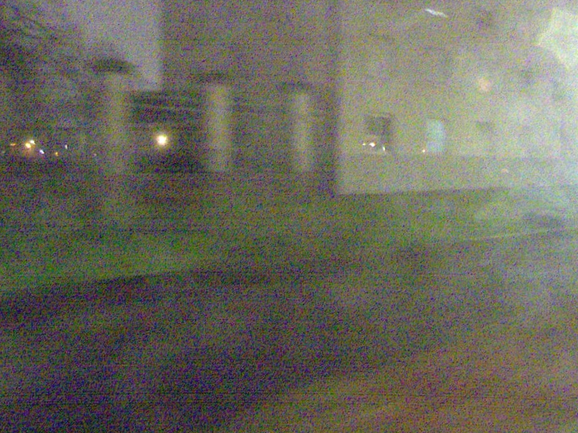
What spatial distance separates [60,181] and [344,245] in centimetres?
803

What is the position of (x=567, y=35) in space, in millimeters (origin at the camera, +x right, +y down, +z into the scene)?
(14198, -9011, 35194)

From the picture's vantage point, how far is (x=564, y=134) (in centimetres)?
3536

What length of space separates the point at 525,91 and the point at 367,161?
41.2 feet

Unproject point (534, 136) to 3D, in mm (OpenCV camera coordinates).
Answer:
(11654, -3756, 33076)

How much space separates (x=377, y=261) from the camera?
9.31 metres

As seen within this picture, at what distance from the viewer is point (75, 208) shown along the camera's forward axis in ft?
48.2

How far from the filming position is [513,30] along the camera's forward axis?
30.9 metres

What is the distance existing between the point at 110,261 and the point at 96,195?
8308 mm

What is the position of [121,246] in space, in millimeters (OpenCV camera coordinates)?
(-2460, 423, 9683)

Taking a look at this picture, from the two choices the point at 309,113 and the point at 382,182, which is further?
the point at 382,182

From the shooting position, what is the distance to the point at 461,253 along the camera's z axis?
10236 millimetres

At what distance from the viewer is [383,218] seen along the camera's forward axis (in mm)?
14866

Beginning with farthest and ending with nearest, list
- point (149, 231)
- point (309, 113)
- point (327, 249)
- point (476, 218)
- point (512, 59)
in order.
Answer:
point (512, 59) > point (309, 113) > point (476, 218) > point (149, 231) > point (327, 249)

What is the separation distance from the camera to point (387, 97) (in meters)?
24.4

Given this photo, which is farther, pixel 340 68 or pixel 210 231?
pixel 340 68

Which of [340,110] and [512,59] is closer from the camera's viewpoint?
[340,110]

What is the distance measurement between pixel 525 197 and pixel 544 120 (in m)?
11.4

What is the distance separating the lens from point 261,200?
18354mm

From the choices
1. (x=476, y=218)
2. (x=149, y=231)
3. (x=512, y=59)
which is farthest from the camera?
(x=512, y=59)

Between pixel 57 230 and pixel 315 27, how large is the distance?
1475 cm

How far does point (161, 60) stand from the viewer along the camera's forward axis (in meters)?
29.6

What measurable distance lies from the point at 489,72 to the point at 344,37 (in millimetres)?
9990
